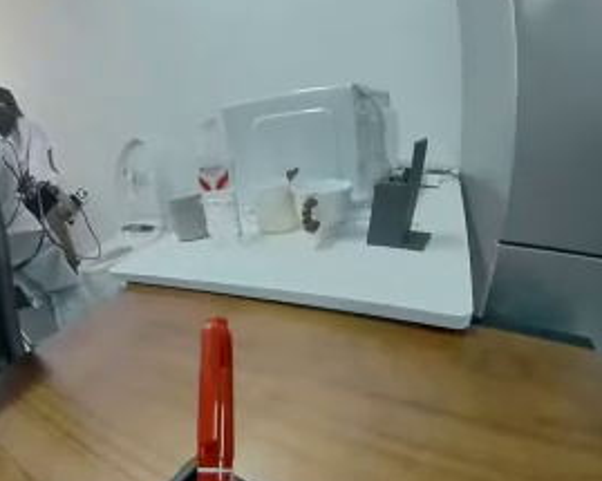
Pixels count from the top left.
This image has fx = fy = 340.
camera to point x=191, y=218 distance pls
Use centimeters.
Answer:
66.2 centimeters
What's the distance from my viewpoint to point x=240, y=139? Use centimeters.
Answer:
74.8 centimeters
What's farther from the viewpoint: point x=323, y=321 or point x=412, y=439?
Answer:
point x=323, y=321
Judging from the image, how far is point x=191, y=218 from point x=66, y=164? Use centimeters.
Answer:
211.8 centimeters
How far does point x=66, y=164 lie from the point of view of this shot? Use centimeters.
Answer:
212.3 centimeters
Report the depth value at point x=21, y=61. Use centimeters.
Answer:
198.6 centimeters
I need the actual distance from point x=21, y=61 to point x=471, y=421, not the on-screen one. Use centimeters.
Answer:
316.8 centimeters
